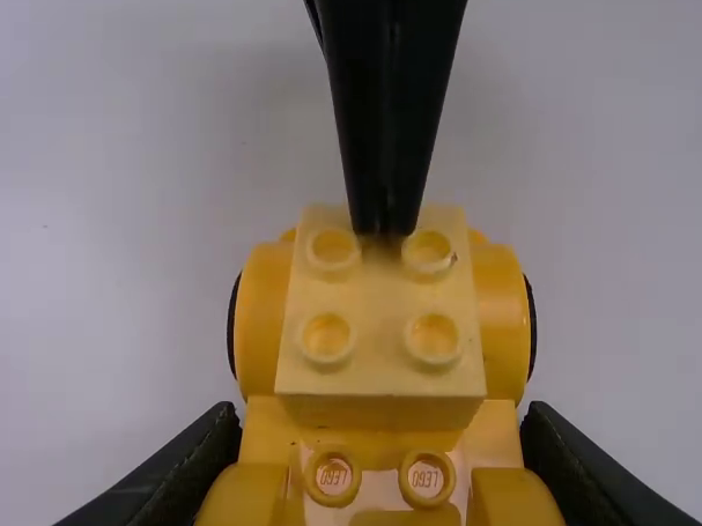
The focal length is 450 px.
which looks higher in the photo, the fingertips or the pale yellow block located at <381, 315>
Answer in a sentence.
The pale yellow block located at <381, 315> is higher in the photo.

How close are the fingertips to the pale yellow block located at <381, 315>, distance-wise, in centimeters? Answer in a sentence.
The gap between the jaw tips and the pale yellow block located at <381, 315> is about 3.3 cm.

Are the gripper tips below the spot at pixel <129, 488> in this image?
No.

